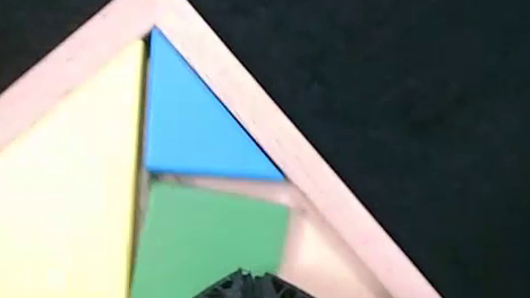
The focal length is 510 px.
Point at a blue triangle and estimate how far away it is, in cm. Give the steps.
Pixel: (194, 115)
Opposite edges: (144, 167), (221, 102)
Size in pixels = sqrt((221 - 144)**2 + (167 - 102)**2) = 101 px
Real size ~ 2.5 cm
Distance = focal length * real size / size in pixels = 510 * 2.5 / 101 = 12.6 cm
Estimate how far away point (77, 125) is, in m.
0.126
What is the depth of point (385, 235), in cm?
13.7
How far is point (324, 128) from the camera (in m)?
0.137
